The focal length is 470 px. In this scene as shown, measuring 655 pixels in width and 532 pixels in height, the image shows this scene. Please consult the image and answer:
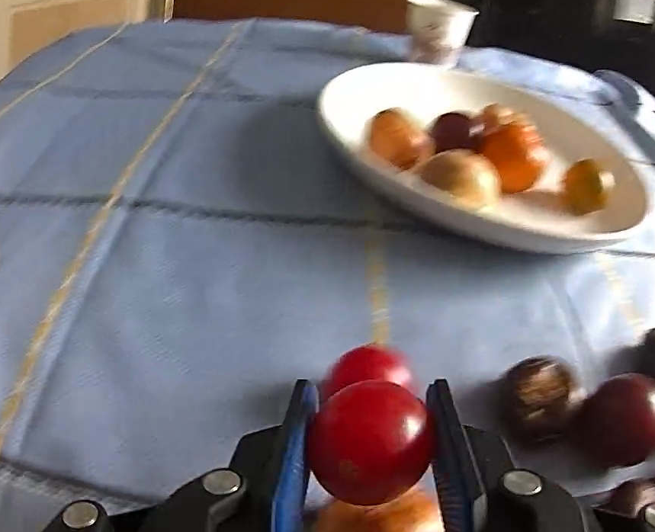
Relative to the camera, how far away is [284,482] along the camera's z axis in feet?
0.267

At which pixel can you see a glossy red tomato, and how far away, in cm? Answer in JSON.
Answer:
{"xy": [368, 443], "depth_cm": 9.8}

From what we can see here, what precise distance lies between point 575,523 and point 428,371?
13.7cm

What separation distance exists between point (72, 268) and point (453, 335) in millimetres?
195

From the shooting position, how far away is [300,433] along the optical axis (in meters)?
0.100

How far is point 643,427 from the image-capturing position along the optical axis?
5.82 inches

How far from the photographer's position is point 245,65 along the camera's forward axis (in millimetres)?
450

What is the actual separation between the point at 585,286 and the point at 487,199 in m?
0.082

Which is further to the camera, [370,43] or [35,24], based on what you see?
[35,24]

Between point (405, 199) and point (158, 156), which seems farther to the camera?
point (158, 156)

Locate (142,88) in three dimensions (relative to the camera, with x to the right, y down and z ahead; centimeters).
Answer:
(-17.2, -16.2, 38.5)

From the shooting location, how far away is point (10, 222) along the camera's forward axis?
24.0 cm

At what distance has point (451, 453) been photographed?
8.8 centimetres

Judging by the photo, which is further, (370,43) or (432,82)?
(370,43)

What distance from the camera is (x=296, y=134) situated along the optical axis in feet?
1.120

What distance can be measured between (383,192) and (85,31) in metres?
0.514

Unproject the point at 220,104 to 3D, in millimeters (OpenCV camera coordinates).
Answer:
(-91, -134, 369)

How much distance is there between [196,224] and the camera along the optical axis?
0.253 m
